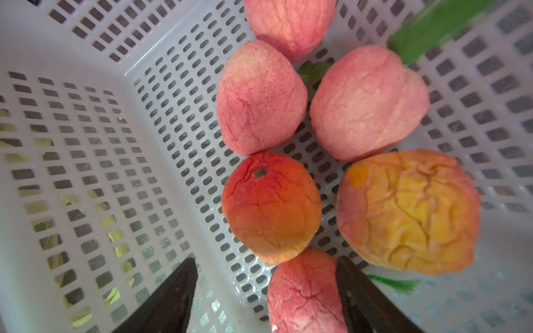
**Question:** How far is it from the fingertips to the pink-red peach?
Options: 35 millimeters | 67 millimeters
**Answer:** 35 millimeters

